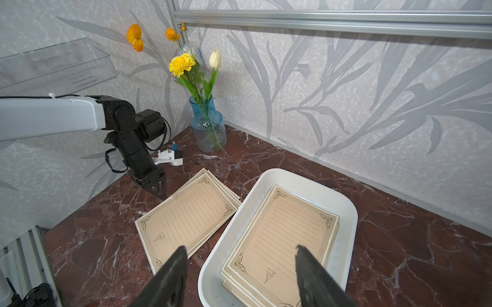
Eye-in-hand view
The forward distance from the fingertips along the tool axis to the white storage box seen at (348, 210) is 0.261 m.
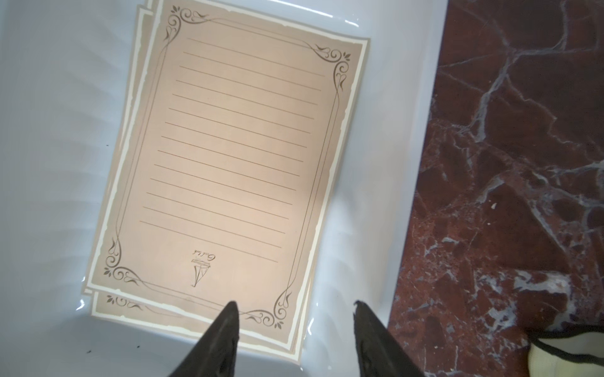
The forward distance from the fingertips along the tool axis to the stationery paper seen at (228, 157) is 0.114 m.
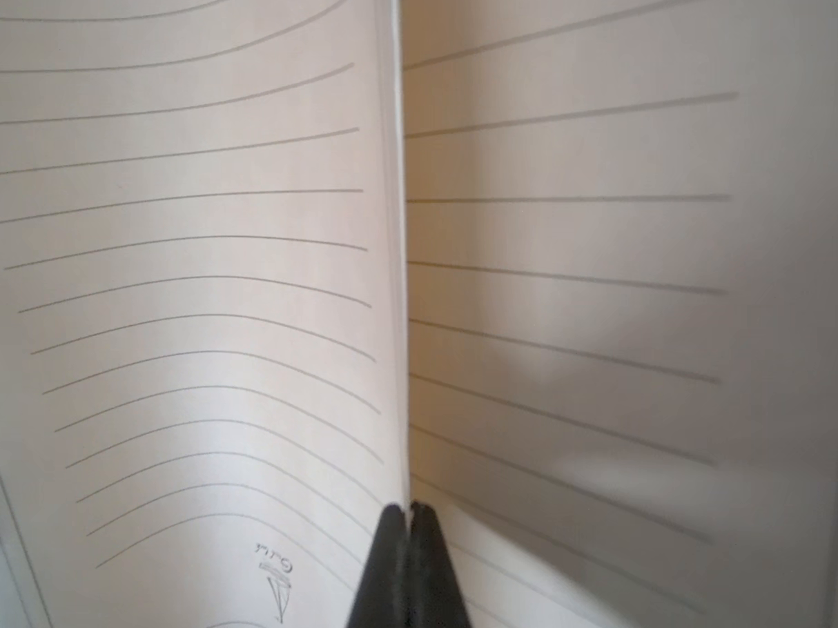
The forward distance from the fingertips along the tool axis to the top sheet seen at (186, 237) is 0.064 m.
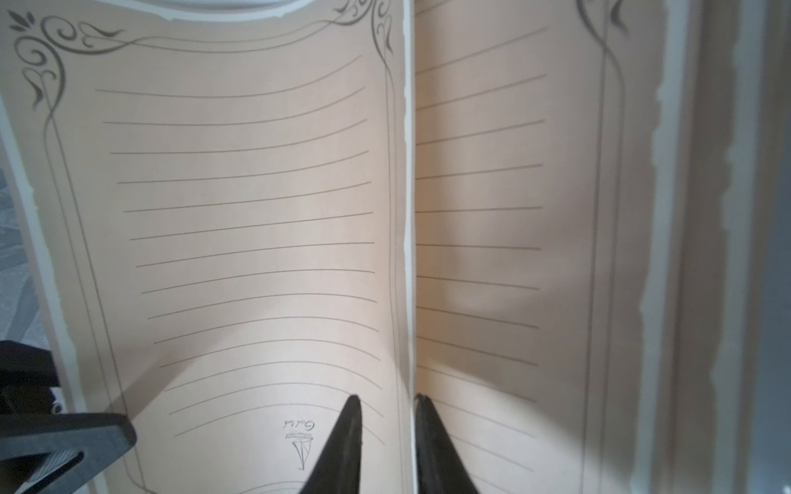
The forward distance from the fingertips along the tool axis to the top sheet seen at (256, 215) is 0.063 m.
